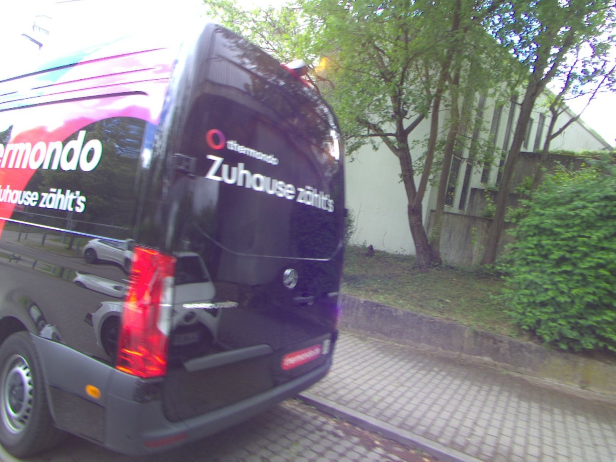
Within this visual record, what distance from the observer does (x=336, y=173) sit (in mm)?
2994

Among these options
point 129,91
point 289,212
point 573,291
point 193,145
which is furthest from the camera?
point 573,291

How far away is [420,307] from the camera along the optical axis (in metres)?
6.22

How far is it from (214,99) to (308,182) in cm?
86

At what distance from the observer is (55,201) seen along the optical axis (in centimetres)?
225

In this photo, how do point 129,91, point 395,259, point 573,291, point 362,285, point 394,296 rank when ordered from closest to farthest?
point 129,91
point 573,291
point 394,296
point 362,285
point 395,259

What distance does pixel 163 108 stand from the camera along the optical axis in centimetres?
194

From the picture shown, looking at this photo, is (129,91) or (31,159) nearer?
(129,91)

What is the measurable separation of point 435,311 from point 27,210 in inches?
216

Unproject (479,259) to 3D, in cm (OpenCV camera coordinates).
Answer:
(413, 67, 903)

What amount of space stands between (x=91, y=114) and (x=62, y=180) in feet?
1.41

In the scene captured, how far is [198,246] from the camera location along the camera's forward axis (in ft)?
5.80

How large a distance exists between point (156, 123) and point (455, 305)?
19.0 feet

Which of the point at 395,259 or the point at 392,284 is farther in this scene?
the point at 395,259

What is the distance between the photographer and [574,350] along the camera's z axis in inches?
197

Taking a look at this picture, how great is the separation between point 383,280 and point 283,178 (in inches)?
222

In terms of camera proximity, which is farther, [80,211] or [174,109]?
[80,211]

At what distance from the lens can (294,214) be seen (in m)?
2.43

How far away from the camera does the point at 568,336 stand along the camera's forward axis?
16.4 ft

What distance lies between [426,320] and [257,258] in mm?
4419

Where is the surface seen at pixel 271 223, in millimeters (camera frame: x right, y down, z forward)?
(-213, -43, 2224)

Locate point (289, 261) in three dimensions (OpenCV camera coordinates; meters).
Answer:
(-0.12, 0.20, 2.51)

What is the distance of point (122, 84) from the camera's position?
2.13 metres
